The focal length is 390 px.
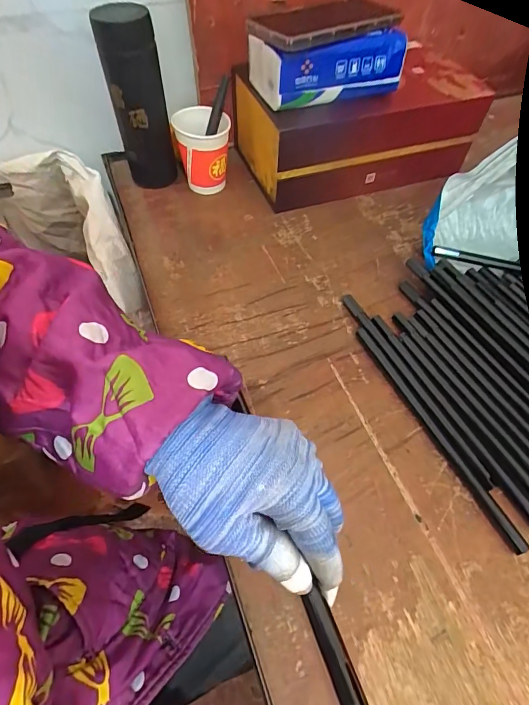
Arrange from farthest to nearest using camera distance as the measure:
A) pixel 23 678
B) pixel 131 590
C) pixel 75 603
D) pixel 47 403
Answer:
1. pixel 131 590
2. pixel 75 603
3. pixel 47 403
4. pixel 23 678

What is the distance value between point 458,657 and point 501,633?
37mm

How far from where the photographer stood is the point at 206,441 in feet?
0.647

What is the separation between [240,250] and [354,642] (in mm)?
403

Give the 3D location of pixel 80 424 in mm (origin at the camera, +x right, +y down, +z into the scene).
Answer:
(-96, 37, 201)

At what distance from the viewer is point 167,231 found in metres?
0.489

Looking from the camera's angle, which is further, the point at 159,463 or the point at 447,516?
the point at 447,516

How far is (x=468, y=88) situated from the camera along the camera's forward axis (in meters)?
0.503

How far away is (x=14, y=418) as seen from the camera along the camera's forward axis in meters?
0.232

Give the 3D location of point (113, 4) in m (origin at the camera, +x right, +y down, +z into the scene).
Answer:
(-0.168, -0.388, 0.431)

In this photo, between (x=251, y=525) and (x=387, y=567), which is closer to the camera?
(x=251, y=525)

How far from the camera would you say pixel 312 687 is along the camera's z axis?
0.834 feet

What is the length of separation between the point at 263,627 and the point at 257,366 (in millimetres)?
214

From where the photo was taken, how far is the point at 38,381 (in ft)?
0.693

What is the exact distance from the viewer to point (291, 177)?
492 millimetres

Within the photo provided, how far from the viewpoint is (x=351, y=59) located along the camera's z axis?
0.428 meters

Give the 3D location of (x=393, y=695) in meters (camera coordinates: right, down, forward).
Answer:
(0.084, 0.225, 0.253)

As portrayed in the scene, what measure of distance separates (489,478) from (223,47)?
63.4 centimetres

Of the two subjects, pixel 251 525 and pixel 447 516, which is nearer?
pixel 251 525

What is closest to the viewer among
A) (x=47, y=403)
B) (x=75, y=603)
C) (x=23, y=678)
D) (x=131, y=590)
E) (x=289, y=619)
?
(x=23, y=678)

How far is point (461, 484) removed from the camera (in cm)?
33.0

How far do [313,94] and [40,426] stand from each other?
43.9 centimetres

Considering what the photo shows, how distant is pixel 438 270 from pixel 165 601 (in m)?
0.442
